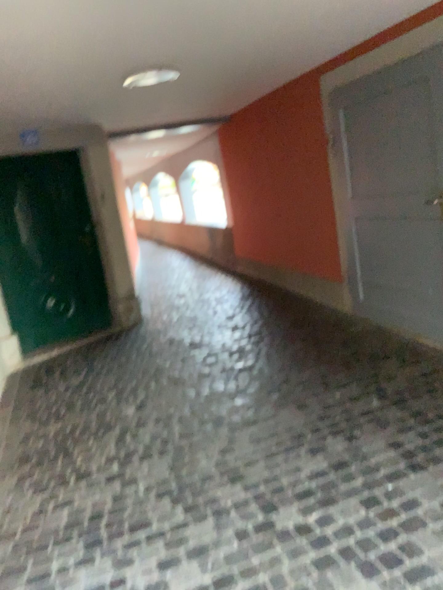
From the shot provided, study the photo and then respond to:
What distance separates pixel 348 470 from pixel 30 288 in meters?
3.54

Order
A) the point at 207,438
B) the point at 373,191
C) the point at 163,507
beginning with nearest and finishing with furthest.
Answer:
1. the point at 163,507
2. the point at 207,438
3. the point at 373,191

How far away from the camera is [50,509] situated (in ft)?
7.76

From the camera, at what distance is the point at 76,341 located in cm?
491

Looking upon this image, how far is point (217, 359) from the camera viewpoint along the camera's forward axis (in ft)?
13.1

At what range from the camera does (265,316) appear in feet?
15.7

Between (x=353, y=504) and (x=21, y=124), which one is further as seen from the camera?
(x=21, y=124)

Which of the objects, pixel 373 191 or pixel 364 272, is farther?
pixel 364 272

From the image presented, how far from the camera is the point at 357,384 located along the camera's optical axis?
10.3 ft

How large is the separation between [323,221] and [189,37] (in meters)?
2.24

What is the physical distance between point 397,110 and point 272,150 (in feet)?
6.09

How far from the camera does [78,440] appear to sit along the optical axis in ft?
9.83

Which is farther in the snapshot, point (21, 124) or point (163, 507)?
point (21, 124)

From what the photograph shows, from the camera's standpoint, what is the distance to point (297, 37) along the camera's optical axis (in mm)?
3105

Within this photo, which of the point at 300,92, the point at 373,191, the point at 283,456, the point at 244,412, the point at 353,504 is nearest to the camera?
the point at 353,504

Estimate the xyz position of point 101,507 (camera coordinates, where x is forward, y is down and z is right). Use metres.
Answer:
(2.32, 1.02, -0.55)

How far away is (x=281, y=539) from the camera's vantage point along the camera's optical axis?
193cm

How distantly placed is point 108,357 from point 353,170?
8.56ft

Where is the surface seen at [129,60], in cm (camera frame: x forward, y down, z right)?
(277, -127, -51)

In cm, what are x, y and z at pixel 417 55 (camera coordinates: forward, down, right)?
(300, -141, 119)

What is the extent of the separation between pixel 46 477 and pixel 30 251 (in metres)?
2.70

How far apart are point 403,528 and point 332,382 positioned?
53.1 inches

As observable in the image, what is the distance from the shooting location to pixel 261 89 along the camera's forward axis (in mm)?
4496
